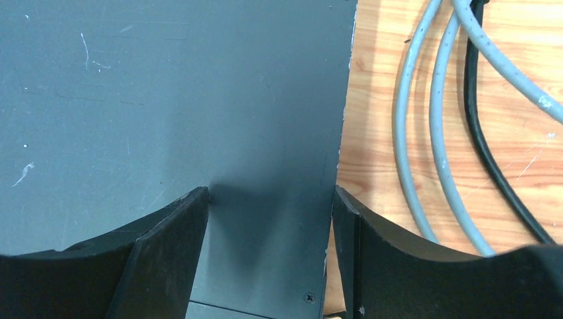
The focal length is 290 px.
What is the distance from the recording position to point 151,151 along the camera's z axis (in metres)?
0.157

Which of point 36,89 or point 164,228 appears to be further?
point 36,89

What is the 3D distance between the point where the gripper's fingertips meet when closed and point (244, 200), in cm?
1.3

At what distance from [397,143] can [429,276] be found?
0.446 feet

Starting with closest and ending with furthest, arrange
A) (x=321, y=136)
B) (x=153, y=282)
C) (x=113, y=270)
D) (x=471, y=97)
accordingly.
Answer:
(x=113, y=270)
(x=153, y=282)
(x=321, y=136)
(x=471, y=97)

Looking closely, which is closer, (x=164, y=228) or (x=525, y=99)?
(x=164, y=228)

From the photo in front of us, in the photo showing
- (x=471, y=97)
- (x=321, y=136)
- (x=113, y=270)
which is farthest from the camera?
(x=471, y=97)

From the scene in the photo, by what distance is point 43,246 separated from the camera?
164 millimetres

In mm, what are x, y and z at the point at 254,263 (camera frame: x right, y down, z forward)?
(-13, 55, 149)

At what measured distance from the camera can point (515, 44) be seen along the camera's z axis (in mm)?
169

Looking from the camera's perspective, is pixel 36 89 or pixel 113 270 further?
pixel 36 89

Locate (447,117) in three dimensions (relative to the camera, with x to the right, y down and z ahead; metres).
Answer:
(0.103, -0.025, 0.173)

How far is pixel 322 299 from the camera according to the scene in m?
0.146

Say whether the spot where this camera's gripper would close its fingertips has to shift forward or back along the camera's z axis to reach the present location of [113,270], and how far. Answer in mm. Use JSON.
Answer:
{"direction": "back", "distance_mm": 84}

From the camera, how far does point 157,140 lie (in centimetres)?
15.7

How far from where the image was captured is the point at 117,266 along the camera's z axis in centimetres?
6.7

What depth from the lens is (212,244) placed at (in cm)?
15.2

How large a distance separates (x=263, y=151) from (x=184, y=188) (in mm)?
48

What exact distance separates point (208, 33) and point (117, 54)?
0.178 ft

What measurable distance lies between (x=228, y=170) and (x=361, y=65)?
0.108m

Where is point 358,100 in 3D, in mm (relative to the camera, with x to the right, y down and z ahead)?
(51, -37, 182)

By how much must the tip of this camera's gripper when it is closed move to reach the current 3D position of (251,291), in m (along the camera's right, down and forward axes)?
(-0.008, 0.050, 0.000)

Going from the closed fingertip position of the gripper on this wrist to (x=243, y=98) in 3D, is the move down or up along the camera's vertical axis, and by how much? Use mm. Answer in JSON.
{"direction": "up", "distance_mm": 51}

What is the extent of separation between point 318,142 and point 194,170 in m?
0.068

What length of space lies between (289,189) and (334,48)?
0.246 feet

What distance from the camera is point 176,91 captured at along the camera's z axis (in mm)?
156

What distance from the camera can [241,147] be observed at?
15.1 cm
